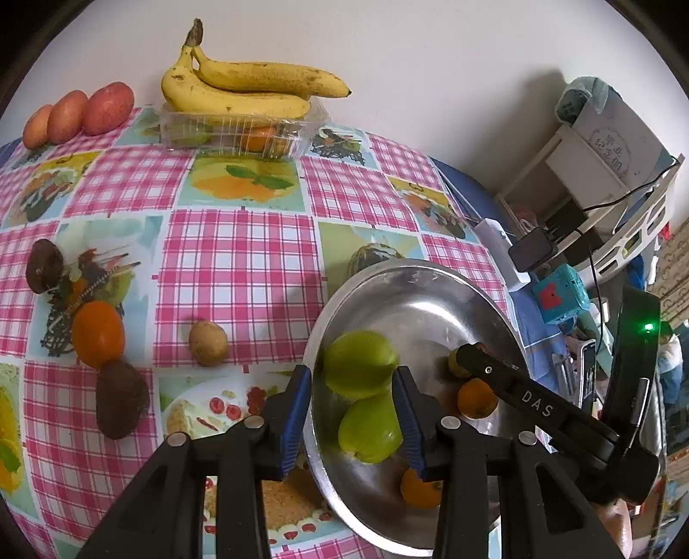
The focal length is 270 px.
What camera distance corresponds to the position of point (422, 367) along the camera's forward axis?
0.207 m

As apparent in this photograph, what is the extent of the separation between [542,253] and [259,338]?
350 mm

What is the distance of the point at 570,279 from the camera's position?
0.995ft

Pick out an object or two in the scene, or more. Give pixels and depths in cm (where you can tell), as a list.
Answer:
- clear plastic box (240, 129)
- tan fruit (208, 343): 13.1 cm
- steel bowl (430, 275): 22.0 cm
- green apple (359, 363): 12.8 cm

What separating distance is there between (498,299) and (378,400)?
0.778 feet

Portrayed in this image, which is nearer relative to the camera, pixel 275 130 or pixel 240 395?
pixel 240 395

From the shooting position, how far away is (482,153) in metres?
0.456

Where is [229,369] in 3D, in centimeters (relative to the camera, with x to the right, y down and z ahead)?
(-7.3, 4.1, 14.6)

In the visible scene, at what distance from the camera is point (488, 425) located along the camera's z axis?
20.6 cm

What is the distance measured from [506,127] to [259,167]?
0.511 meters

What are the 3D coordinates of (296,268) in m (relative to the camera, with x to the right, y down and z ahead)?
(-0.039, -0.025, 0.195)

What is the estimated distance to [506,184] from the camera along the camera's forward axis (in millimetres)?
535

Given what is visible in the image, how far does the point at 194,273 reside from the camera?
15.9 cm

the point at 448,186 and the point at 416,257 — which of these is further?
the point at 448,186

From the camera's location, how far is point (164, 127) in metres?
0.169

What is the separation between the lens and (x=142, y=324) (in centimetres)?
13.1

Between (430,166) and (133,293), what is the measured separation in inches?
18.10

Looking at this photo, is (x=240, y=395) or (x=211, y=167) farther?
(x=211, y=167)
